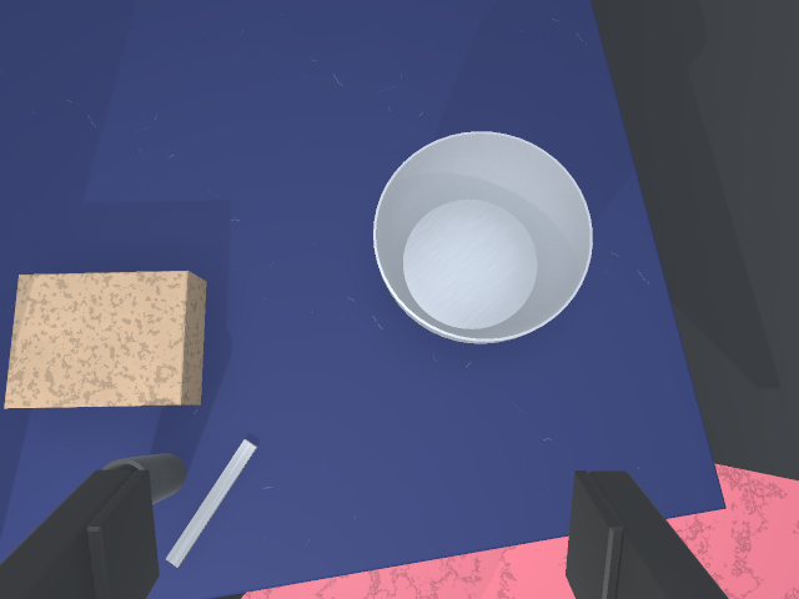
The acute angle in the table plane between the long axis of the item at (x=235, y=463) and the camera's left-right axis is 58°.
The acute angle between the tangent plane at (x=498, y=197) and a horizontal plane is 67°.
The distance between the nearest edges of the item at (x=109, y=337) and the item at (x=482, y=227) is 5.3 inches.
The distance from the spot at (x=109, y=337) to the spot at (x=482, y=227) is 10.8 inches.
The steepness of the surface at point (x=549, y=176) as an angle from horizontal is 86°.
